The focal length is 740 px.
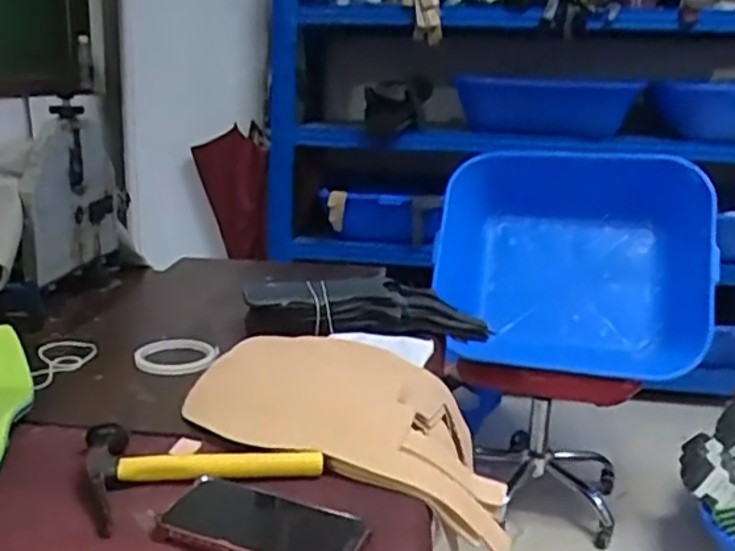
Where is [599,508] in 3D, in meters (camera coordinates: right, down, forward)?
(0.532, 0.534, 1.722)

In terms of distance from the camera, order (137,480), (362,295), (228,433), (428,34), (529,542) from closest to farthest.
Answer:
(137,480)
(228,433)
(362,295)
(529,542)
(428,34)

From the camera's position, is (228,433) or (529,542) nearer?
(228,433)

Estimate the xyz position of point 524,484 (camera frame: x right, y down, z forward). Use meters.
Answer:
(0.376, 0.502, 1.798)

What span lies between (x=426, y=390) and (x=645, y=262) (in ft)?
3.748

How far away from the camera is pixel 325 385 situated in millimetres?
732

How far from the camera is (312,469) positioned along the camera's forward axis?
0.633 meters

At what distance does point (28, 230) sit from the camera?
896 mm

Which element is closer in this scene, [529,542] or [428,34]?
[529,542]

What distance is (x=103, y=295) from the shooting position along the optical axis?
42.76 inches

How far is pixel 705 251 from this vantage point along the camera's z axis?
168.7 centimetres

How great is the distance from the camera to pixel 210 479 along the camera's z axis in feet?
1.977

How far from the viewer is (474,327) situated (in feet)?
3.296

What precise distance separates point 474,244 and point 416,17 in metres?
0.807

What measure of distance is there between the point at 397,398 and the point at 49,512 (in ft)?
1.057

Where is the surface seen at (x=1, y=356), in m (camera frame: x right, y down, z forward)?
(-0.355, 0.079, 0.711)

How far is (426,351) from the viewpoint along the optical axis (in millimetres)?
914

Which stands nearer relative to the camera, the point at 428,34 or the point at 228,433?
the point at 228,433

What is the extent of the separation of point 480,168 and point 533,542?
2.878ft

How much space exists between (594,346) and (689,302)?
223mm

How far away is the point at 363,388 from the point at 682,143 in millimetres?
1707

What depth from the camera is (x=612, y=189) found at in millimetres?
1843

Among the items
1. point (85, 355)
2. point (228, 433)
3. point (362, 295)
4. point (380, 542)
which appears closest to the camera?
point (380, 542)
